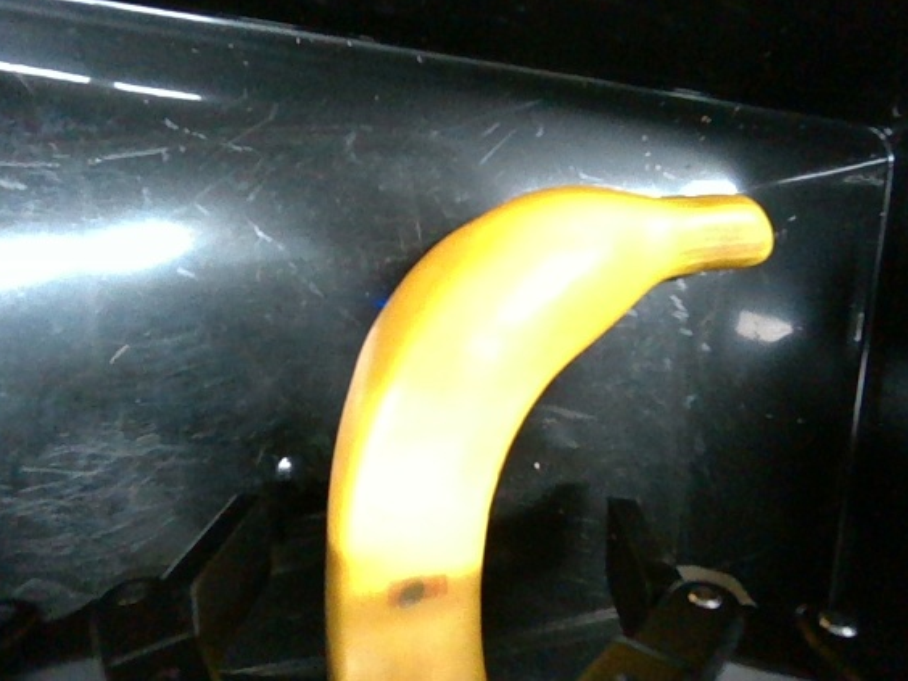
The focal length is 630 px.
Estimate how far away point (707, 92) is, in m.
0.16
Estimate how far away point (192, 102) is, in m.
0.15
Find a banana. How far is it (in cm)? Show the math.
Location: (506, 301)
Edge pixels: (328, 649), (634, 195)
Apparent span = √((634 - 328)² + (649 - 195)²) = 547 px
Physical span ≈ 11.1 cm
Distance from the camera = focal length × physical span / apparent span = 630 × 11.1 / 547 = 12.8 cm
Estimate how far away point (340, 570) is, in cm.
12.0
